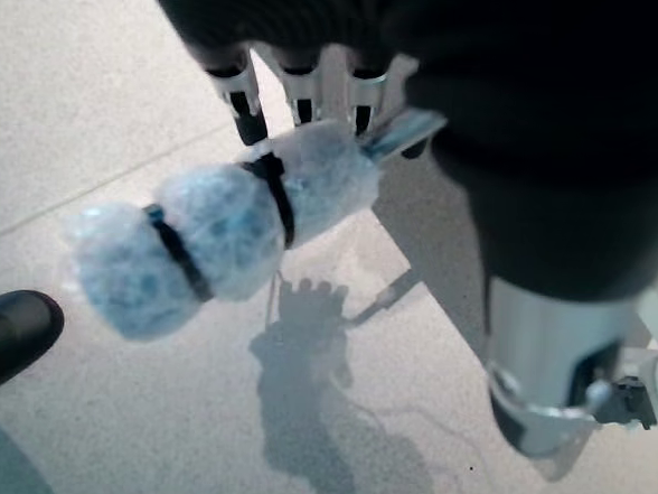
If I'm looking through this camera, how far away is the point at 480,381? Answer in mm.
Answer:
459 millimeters
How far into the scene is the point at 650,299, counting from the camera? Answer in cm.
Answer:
30.5 centimeters
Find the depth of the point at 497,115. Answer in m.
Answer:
0.071 meters
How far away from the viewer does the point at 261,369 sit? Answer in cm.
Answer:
39.8 centimeters
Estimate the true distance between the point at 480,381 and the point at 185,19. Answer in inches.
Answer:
19.8 inches
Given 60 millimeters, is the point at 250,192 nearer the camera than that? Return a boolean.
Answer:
false
